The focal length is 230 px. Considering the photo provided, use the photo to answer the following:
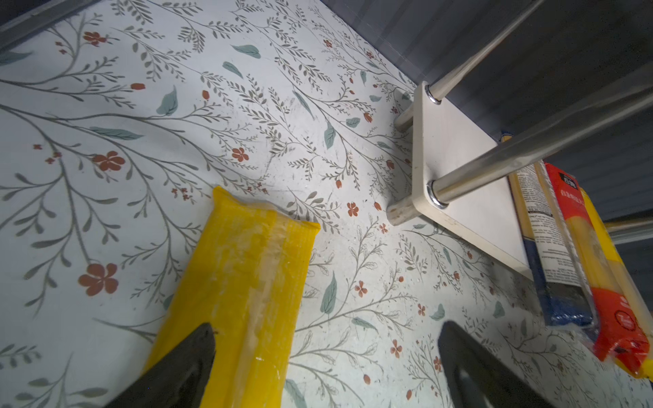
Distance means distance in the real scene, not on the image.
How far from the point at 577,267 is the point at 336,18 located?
48.1 centimetres

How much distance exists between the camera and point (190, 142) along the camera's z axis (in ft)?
0.637

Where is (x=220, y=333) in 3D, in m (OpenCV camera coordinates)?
(-0.062, 0.071, 0.135)

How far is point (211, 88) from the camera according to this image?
223 millimetres

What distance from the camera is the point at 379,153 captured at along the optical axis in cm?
31.8

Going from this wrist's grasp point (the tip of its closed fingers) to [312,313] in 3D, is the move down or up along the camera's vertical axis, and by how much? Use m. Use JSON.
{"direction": "down", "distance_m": 0.035}

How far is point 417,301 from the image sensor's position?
0.256 metres

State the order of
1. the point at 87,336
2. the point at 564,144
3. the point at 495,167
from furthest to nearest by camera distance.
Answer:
the point at 495,167 > the point at 564,144 > the point at 87,336

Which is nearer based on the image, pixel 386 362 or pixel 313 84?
pixel 386 362

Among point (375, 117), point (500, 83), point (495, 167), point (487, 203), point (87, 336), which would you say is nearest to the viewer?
point (87, 336)

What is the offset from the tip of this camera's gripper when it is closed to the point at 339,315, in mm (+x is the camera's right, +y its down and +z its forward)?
(12, 42, 110)

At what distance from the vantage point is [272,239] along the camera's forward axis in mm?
171

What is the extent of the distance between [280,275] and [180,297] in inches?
2.42

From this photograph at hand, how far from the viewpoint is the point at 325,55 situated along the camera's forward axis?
339 mm

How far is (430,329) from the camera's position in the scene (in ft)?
0.821

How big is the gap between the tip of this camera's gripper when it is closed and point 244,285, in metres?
0.077

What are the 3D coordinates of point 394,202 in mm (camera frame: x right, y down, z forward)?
(88, -2, 298)

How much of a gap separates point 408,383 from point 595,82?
60.4 cm

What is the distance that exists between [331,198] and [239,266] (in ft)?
0.402

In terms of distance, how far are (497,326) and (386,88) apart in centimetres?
37.5

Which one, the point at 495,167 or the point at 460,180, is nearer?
the point at 495,167

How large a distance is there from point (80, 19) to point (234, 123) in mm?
134

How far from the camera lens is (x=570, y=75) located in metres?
0.429

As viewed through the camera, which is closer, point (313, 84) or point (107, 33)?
point (107, 33)

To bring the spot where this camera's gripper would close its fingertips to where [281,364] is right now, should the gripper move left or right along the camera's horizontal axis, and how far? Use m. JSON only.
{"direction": "left", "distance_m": 0.029}

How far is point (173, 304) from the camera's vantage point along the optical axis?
0.450ft

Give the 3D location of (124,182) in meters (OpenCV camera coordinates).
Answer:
(-0.143, -0.015, 0.161)
